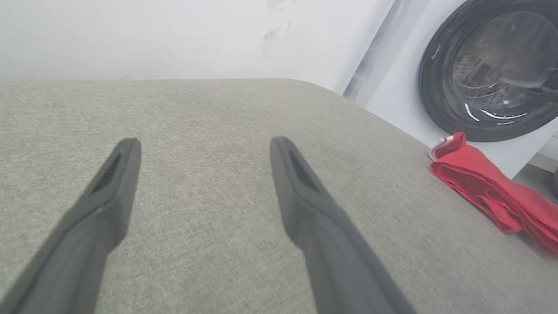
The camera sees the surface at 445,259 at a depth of 290 millimeters.
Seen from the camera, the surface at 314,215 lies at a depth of 80 millimeters.
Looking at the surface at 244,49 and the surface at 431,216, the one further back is the surface at 244,49.
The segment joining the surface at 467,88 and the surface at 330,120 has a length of 881 millimeters.
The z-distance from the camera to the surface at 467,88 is 1141 millimeters.
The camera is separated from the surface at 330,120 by 455 millimeters.
